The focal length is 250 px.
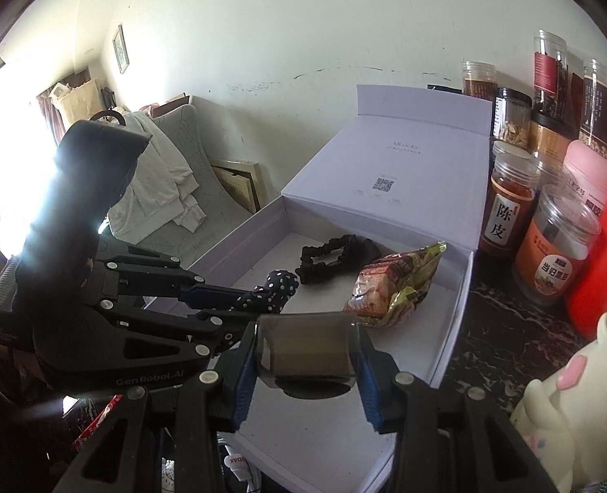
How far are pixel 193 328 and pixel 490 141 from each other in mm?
409

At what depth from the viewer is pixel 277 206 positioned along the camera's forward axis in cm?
29.9

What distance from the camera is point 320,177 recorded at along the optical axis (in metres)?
0.299

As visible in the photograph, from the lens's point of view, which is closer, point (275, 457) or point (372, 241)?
point (275, 457)

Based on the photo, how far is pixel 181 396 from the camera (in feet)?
0.197

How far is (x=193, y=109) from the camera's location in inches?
29.11

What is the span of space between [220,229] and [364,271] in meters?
0.709

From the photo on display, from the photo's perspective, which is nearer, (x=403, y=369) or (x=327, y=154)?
(x=403, y=369)

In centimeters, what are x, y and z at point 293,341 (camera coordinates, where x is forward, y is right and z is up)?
(9.5, -0.4, -3.8)

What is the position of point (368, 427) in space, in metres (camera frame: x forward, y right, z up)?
(0.145, 0.048, -0.132)

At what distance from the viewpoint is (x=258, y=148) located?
0.777m

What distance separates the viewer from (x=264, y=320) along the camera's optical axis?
0.106 m

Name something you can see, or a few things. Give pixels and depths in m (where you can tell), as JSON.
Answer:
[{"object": "open white box", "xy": [454, 307]}, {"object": "black polka-dot scrunchie", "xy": [276, 291], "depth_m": 0.175}, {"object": "cream kettle", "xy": [573, 410]}, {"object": "smoky translucent plastic case", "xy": [307, 352], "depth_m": 0.091}, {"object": "cereal packet", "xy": [397, 287]}]

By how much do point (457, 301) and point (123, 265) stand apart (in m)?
0.248

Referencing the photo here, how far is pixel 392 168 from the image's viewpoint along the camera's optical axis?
0.896 ft

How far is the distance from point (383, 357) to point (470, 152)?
30.6 cm

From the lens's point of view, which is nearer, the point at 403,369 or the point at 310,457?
the point at 310,457

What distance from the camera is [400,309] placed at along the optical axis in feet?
0.568
